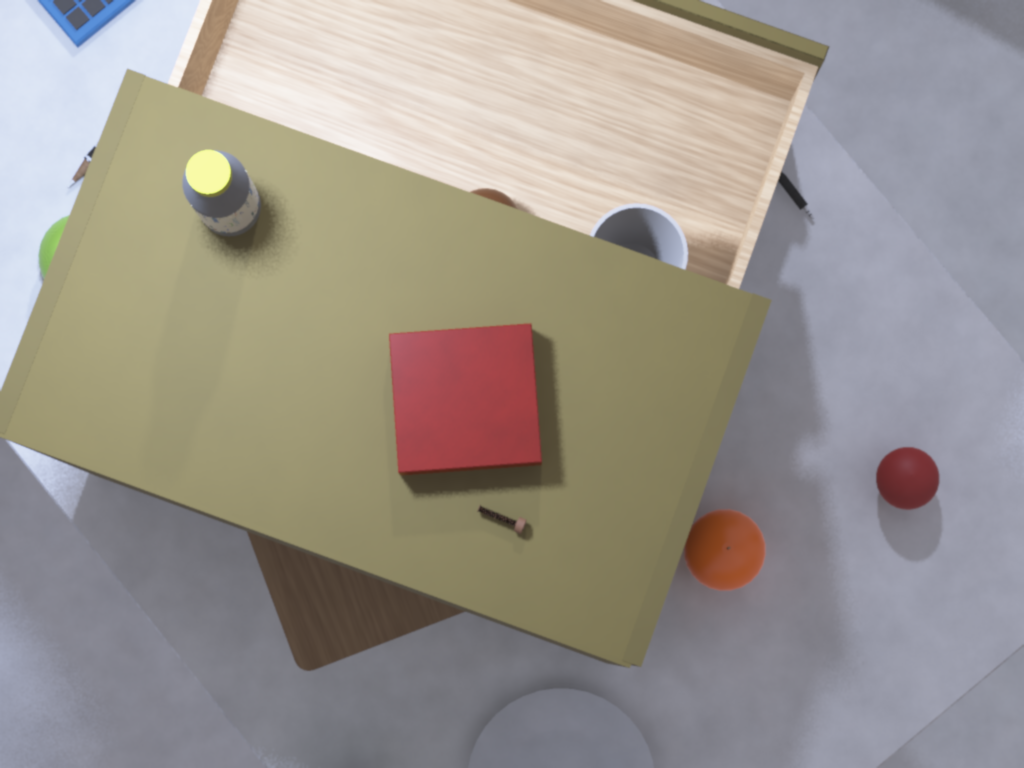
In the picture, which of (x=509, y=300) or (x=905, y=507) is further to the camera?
(x=905, y=507)

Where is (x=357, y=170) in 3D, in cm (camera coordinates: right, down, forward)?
(-11.5, -15.8, 169.7)

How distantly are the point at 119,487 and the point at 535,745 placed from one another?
445 mm

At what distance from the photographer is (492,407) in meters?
1.648

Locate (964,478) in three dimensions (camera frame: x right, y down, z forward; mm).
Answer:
(413, 86, 2086)

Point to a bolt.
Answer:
(503, 518)

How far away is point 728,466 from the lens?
6.848ft

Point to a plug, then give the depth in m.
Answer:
(794, 194), 2.107 m

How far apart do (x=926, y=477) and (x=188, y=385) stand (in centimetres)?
70.6

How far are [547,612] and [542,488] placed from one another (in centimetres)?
9.0

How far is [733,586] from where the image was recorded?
6.651 ft

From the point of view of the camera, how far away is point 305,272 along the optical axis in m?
1.688

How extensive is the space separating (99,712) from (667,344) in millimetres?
1285

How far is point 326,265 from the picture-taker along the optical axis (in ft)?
5.540

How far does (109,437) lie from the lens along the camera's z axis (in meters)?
1.674

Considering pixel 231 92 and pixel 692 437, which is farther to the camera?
pixel 231 92

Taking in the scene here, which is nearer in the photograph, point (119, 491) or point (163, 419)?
point (163, 419)

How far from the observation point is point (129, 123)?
170.1cm

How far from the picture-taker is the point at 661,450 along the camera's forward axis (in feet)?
5.490
